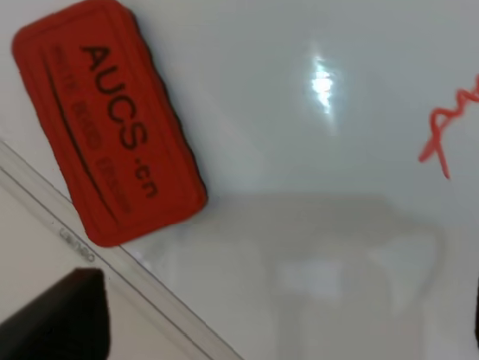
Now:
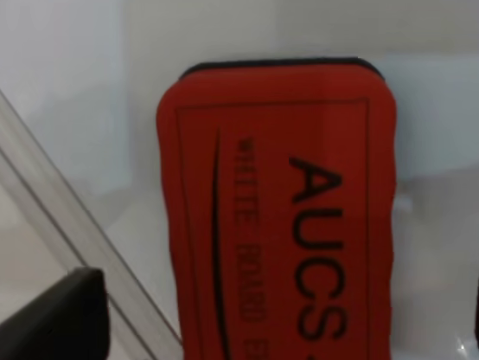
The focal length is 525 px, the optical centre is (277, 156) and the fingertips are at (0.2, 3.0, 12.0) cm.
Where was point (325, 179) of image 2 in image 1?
[101, 52]
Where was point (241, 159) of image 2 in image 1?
[57, 57]
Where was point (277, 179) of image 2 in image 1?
[77, 59]
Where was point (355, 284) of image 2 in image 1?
[141, 105]
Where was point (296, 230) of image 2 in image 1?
[98, 85]
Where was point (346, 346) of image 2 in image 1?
[152, 145]
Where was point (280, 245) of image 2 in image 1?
[93, 96]
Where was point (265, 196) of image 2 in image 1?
[75, 72]
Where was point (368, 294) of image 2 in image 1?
[151, 109]
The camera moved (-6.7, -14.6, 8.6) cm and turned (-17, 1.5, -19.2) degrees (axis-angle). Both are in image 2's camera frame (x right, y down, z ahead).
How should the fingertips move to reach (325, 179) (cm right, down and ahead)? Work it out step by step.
Same point in image 1: (101, 52)
Lens distortion: small
With the camera's turn undone = (101, 52) rotated by (17, -1.5, 19.2) degrees = (140, -190)
Parallax in y = -190 - 179 = -369 px
Pixels from centre = -190 - 156 = -346 px
Depth = (focal length · move down - pixels from centre · move ahead) / parallax = (525 · (-14.6) - (-346) · 8.6) / (-369) = (-7665 - (-2975.6)) / (-369) = -4689.4 / (-369) = 12.7 cm
Right of the camera = (x - centre x) · depth / focal length = (325 - 277) · 12.7 / 525 = 1.2 cm
Down from the camera = (y - centre y) · depth / focal length = (179 - 156) · 12.7 / 525 = 0.6 cm
Offset = (right, down, depth) - fingertips = (1.2, 0.6, 12.7) - (0.2, 3.0, 12.0) = (1.0, -2.4, 0.7) cm
Would the fingertips close on that exact spot? no
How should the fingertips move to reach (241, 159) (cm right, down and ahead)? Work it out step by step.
Same point in image 1: (57, 57)
Lens distortion: small
With the camera's turn undone = (57, 57) rotated by (17, -1.5, 19.2) degrees = (90, -202)
Parallax in y = -202 - 159 = -361 px
Pixels from centre = -202 - 156 = -358 px
Depth = (focal length · move down - pixels from centre · move ahead) / parallax = (525 · (-14.6) - (-358) · 8.6) / (-361) = (-7665 - (-3078.8)) / (-361) = -4586.2 / (-361) = 12.7 cm
Right of the camera = (x - centre x) · depth / focal length = (241 - 277) · 12.7 / 525 = -0.9 cm
Down from the camera = (y - centre y) · depth / focal length = (159 - 156) · 12.7 / 525 = 0.1 cm
Offset = (right, down, depth) - fingertips = (-0.9, 0.1, 12.7) - (0.2, 3.0, 12.0) = (-1.1, -2.9, 0.7) cm
Would the fingertips close on that exact spot? no
